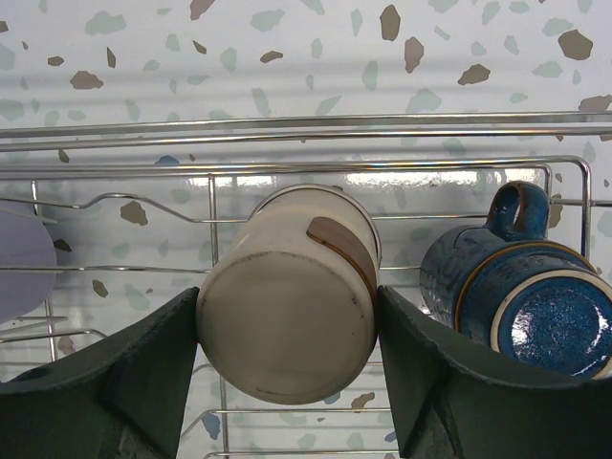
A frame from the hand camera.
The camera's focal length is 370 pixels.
depth of the dark blue mug @ (535, 295): 0.135 m
the olive-tan mug @ (286, 306) depth estimate: 0.122 m
depth reading for the spot at (582, 46): 0.222 m
camera-to-spot at (343, 83) distance: 0.230 m
front-most of the spot at (475, 361), the spot at (178, 293): the spot at (475, 361)
spatial distance the olive-tan mug @ (286, 306) to the dark blue mug @ (535, 295): 0.091 m
